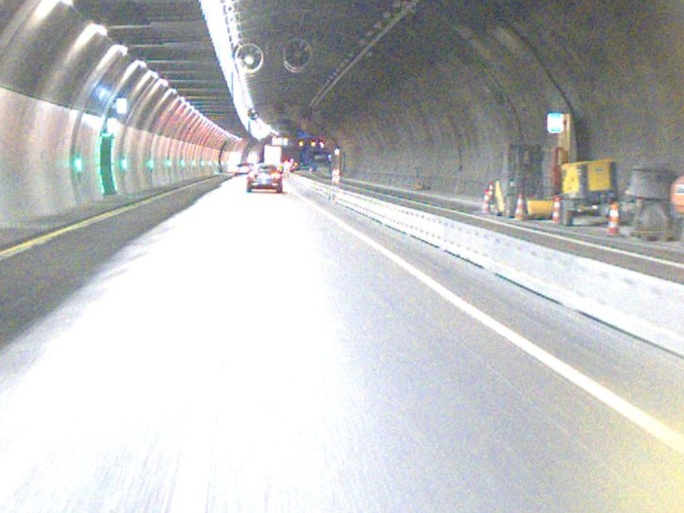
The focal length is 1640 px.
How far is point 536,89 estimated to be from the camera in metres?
59.1

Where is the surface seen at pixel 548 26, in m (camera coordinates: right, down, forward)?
(6.29, -6.68, 49.86)

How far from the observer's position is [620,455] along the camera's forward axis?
8837 mm

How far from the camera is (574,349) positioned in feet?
45.8

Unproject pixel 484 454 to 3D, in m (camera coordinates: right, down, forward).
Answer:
(0.76, 1.00, 8.81)

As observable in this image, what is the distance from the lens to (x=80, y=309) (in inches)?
660

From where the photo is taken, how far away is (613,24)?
4327 cm

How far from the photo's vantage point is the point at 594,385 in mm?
11577

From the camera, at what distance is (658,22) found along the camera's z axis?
39.3 metres

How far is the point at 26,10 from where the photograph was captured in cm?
3410

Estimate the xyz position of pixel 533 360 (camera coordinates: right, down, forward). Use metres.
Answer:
(1.51, 0.78, 13.10)

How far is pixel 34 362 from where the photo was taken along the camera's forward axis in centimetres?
1239
